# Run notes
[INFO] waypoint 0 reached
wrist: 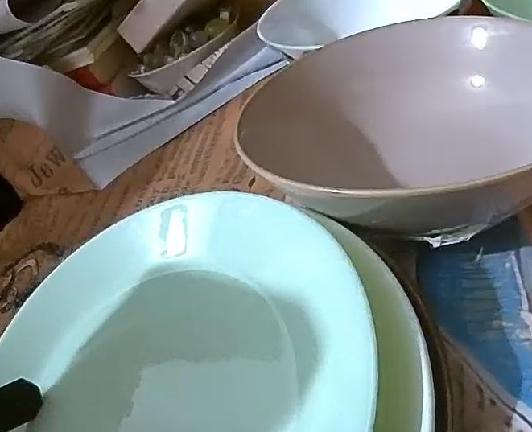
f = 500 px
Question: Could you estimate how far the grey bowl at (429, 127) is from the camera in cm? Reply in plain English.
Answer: The photo places the grey bowl at (429, 127) at a depth of 23.3 centimetres.

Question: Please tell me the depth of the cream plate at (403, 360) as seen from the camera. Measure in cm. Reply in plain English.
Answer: The estimated depth of the cream plate at (403, 360) from the camera is 12.3 centimetres.

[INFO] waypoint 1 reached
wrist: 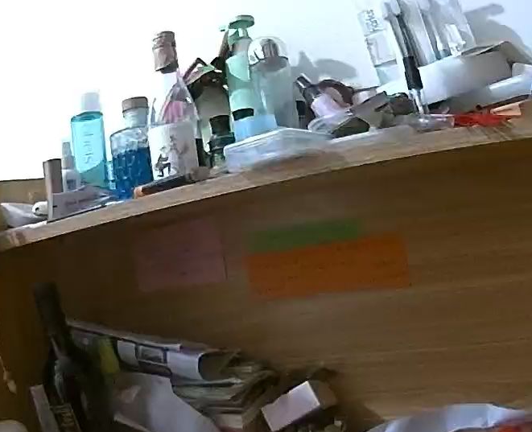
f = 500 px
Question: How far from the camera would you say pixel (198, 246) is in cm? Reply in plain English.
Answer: Pixel (198, 246) is at a depth of 66.2 centimetres.

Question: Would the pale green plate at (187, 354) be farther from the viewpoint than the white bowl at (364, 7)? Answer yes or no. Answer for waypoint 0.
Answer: No.

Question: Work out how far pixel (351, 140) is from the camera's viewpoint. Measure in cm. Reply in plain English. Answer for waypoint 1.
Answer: Seen from the camera, pixel (351, 140) lies at a depth of 36.4 centimetres.

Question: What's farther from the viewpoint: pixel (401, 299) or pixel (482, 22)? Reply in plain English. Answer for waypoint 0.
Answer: Seen from the camera, of pixel (401, 299) and pixel (482, 22) the further one is pixel (482, 22).

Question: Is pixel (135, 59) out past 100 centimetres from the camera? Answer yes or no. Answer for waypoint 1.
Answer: No.

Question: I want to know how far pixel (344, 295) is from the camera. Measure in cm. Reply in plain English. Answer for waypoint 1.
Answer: The depth at pixel (344, 295) is 58.7 centimetres.

